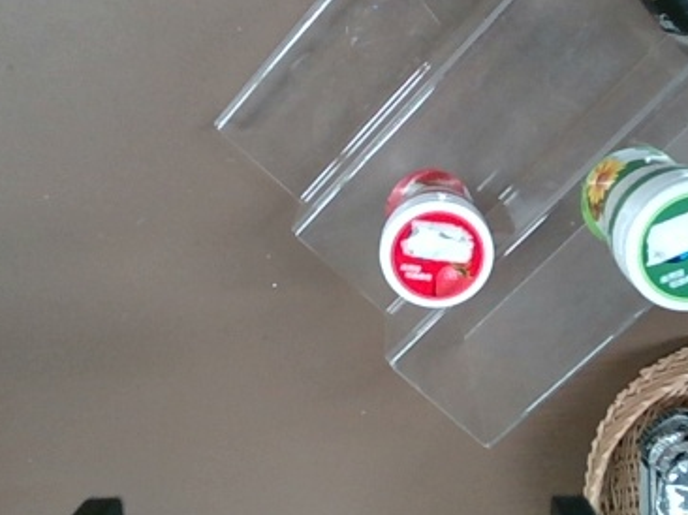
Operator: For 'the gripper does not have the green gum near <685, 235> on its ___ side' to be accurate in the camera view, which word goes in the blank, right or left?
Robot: left
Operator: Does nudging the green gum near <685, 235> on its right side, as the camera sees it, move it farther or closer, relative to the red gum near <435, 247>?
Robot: closer
